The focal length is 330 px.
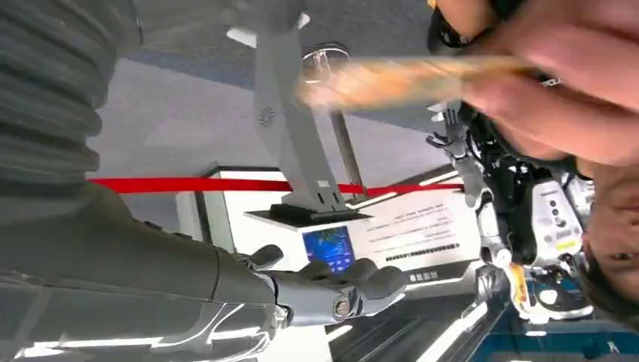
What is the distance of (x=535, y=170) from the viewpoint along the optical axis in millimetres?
1682

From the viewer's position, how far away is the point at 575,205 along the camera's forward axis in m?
1.657

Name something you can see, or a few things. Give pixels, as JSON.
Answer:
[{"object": "card", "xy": [399, 79]}]

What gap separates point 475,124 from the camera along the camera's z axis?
1.799 metres

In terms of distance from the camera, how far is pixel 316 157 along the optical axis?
1389mm

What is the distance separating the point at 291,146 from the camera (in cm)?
132.9

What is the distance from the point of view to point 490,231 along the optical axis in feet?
5.173

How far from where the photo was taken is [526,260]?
1574mm
